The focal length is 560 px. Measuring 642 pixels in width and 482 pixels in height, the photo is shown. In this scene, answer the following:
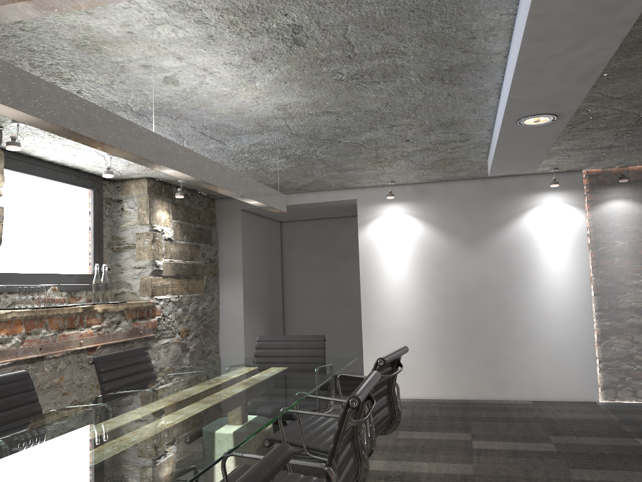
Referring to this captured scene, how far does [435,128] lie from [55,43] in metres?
2.31

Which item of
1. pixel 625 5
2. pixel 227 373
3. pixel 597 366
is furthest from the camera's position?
pixel 597 366

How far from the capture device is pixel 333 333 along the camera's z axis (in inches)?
281

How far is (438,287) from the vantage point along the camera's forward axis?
552cm

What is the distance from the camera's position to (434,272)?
5.54m

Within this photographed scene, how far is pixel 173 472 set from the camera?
1.37 m

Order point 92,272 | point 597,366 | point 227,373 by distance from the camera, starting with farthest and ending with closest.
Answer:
point 597,366
point 92,272
point 227,373

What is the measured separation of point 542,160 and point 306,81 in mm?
2192

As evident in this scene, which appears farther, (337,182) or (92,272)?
(337,182)

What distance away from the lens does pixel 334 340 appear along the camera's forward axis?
23.4 ft

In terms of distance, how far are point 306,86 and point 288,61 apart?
0.33 m

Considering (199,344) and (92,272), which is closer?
(92,272)

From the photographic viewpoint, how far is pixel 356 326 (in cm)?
707

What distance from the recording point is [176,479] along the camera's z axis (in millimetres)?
1320

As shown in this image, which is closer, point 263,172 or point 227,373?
point 227,373

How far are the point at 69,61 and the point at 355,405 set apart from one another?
6.18 feet

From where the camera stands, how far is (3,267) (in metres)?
3.74

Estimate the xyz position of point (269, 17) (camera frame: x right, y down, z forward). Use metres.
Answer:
(-0.19, -0.83, 2.06)

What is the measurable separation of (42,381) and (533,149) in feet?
11.6

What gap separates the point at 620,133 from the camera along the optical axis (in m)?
3.93

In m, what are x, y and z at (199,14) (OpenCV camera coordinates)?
(-0.44, -0.82, 2.01)

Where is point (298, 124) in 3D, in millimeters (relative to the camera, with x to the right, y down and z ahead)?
(-142, -720, 3443)

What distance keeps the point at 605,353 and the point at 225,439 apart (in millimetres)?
4139
